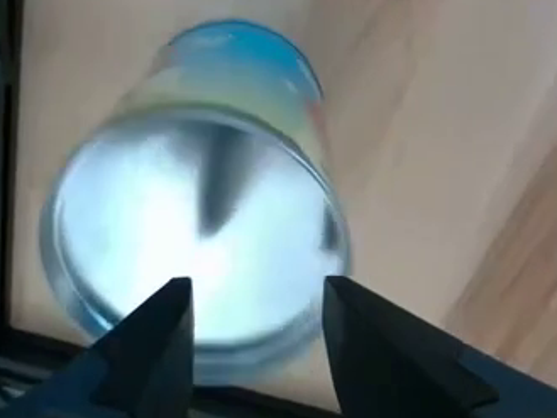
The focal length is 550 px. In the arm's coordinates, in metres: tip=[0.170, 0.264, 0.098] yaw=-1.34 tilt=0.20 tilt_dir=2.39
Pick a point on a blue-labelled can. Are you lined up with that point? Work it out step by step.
Blue-labelled can: pixel (198, 236)
Going straight down, the gripper lands at: (264, 258)
Offset right in the picture ≈ -0.016 m
Offset up in the picture ≈ 0.004 m
Picture right, in the arm's axes = (cos(yaw), sin(yaw)) = (cos(-1.34), sin(-1.34)) = (0.229, -0.973)
Picture up, in the arm's axes = (-sin(yaw), cos(yaw)) = (0.973, 0.229)
Move = offset right × picture right + offset up × picture up = -0.016 × (0.229, -0.973) + 0.004 × (0.973, 0.229) = (0.000, 0.016) m
Target = tip + move = (0.170, 0.264) + (0.000, 0.016) = (0.170, 0.280) m
Distance to move = √(0.000² + 0.016²) = 0.016 m
Lined up (within 0.02 m)? 0.016 < 0.02, so yes
